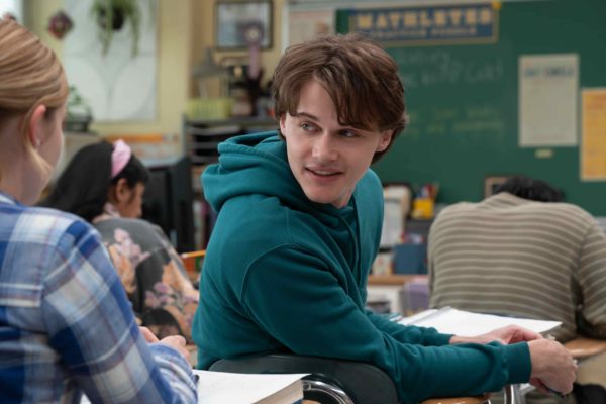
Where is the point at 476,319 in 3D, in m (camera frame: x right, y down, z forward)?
(0.36, 0.24, 1.84)

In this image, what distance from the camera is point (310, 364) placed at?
55.9 inches

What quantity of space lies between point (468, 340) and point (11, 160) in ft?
2.98

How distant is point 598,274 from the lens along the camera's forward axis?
8.42 ft

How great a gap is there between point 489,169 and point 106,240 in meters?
3.83

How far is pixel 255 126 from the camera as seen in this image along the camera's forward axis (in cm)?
652

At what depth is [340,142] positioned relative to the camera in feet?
4.79

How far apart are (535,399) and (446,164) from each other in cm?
352

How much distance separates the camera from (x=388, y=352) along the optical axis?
1.43 metres

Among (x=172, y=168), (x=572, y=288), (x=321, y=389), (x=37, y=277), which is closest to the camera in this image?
(x=37, y=277)

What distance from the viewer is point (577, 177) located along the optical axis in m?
5.88

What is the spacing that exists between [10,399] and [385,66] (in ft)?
2.68

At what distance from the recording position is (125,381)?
954 millimetres

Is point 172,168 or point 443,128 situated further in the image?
point 443,128

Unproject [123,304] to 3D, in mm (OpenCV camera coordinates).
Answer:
(-194, 111, 956)

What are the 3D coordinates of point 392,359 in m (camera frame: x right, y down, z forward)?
(0.14, 0.25, 1.43)

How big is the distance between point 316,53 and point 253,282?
1.28 ft

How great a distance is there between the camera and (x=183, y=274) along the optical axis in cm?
286

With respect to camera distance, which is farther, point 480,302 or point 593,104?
point 593,104

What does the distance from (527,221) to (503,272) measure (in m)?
0.17

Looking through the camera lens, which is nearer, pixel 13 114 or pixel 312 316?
pixel 13 114

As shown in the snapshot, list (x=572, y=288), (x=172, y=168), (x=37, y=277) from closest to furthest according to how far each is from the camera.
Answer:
(x=37, y=277), (x=572, y=288), (x=172, y=168)

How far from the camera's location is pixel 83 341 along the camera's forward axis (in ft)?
2.99
